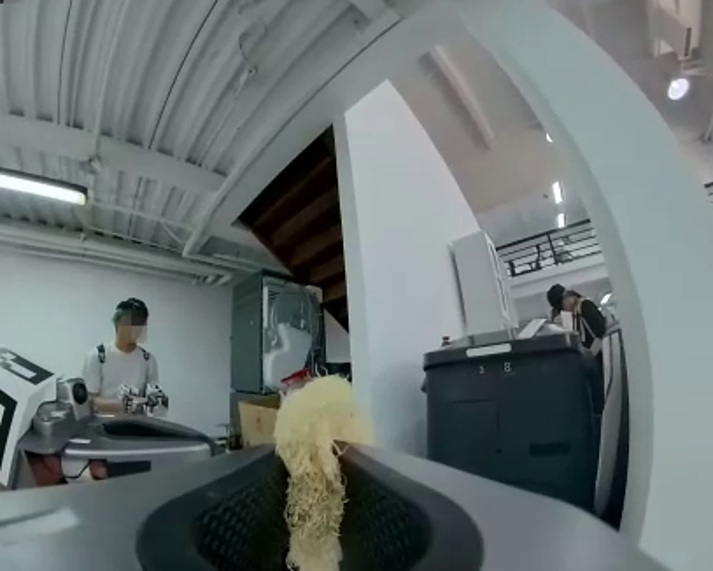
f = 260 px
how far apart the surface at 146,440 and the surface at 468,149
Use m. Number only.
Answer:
4.35
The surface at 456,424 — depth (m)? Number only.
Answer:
0.77
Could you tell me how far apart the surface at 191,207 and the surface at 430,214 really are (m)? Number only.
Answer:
2.23
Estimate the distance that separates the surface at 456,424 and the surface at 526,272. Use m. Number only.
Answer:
5.77
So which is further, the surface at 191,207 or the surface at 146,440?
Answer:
surface at 191,207
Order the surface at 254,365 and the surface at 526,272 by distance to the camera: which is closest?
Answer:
surface at 254,365
